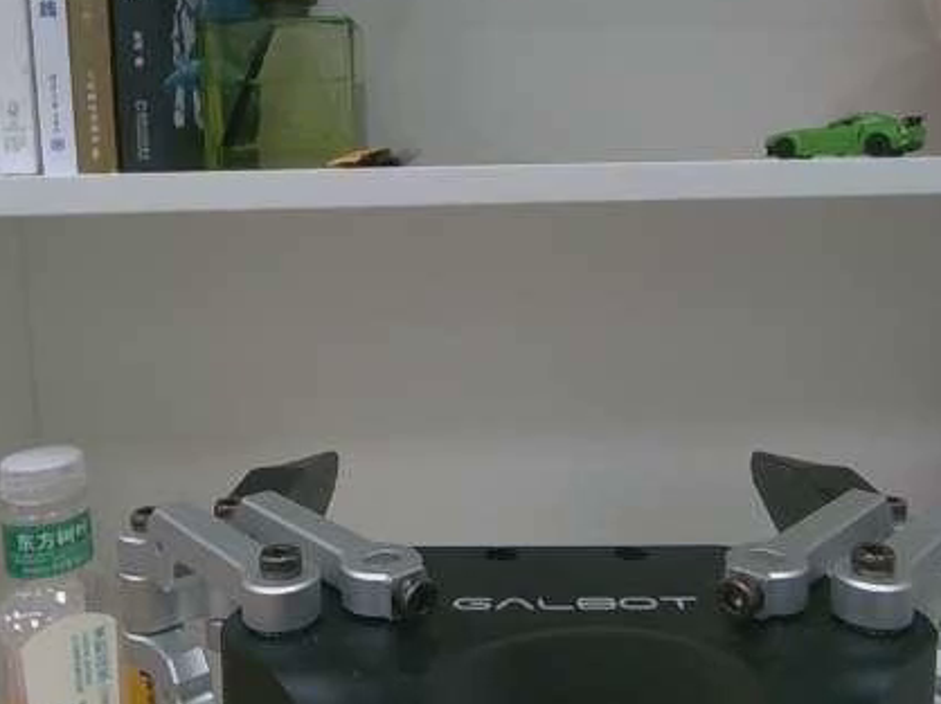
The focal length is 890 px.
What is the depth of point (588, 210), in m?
0.665
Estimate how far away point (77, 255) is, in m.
0.644
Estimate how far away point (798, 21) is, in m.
0.660
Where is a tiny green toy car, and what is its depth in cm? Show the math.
Pixel: (870, 131)
Edges: (770, 137), (923, 133)
Size in the image = sqrt((923 - 770)**2 + (137 - 133)**2) = 153 px
Real size ~ 7.8 cm
Distance from the camera = focal length * real size / size in the image = 890 * 7.8 / 153 = 45.4 cm
